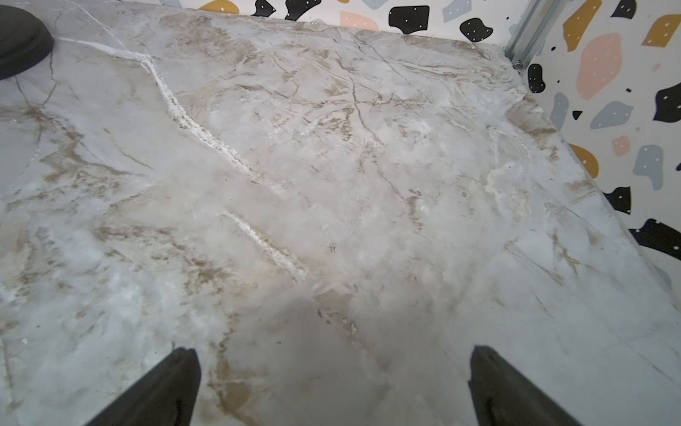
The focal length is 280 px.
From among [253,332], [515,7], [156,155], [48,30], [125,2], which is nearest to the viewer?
[253,332]

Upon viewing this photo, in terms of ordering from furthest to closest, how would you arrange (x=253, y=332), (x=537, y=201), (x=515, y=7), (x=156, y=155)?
(x=515, y=7)
(x=537, y=201)
(x=156, y=155)
(x=253, y=332)

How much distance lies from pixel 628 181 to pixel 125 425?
0.409m

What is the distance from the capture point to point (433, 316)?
17.0 centimetres

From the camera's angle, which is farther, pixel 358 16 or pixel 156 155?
pixel 358 16

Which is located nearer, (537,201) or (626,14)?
(537,201)

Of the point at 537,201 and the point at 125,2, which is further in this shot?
the point at 125,2

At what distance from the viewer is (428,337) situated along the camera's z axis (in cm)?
16.4

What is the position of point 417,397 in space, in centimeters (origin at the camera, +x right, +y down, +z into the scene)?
(3.8, 8.5, 14.7)

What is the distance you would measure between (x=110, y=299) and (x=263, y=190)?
0.103 metres

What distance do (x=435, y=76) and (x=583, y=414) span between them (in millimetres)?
292

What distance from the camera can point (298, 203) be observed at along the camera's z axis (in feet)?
0.660

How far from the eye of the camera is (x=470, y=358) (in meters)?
0.160

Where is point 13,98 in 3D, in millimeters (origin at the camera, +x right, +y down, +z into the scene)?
(-264, -86, 219)

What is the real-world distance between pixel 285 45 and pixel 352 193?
0.678ft

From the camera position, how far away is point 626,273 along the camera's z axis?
0.206 metres

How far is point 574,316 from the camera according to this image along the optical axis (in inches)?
7.18

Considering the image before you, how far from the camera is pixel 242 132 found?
0.232m

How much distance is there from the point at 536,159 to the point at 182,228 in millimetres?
295

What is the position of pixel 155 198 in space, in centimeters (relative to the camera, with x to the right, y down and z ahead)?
(-12.3, -0.9, 18.7)

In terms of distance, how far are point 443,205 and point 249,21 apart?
309mm

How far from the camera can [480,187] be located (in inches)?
9.19

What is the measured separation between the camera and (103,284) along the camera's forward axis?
0.506 feet
